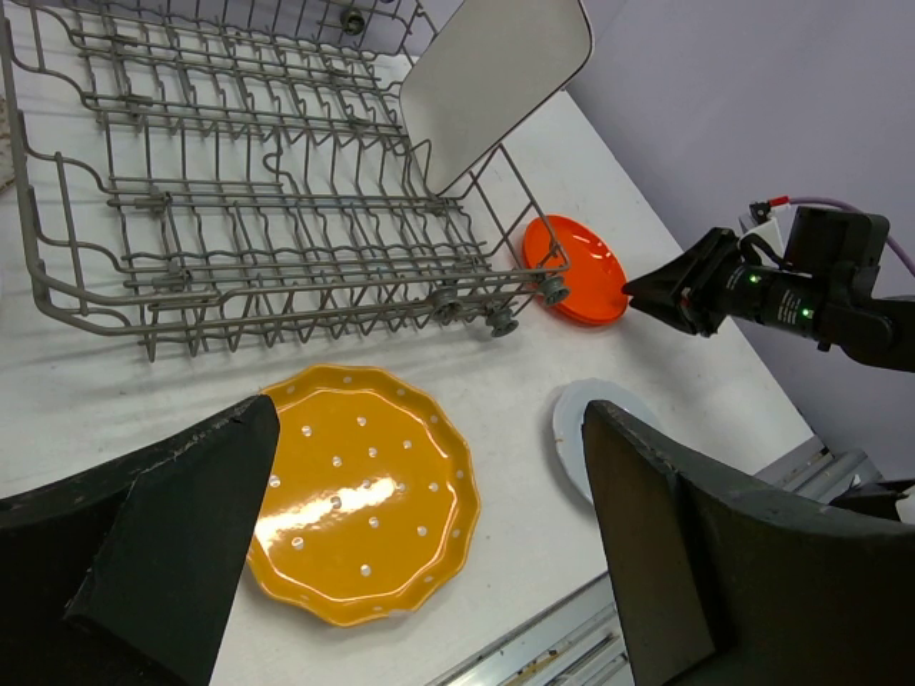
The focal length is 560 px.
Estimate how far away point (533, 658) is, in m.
0.425
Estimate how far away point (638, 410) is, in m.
0.588
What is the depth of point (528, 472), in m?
0.511
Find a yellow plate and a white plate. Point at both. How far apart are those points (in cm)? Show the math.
Yellow plate: at (369, 510), depth ≈ 42.0 cm
White plate: at (503, 53), depth ≈ 54.5 cm
Offset in the image plane ≈ 42.6 cm
Depth offset = 54.5 − 42.0 = 12.5 cm
Total distance = √(offset in the image plane² + depth offset²) = √(42.6² + 12.5²) = 44.4 cm
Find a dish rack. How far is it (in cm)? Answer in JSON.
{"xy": [233, 199], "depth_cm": 52.0}
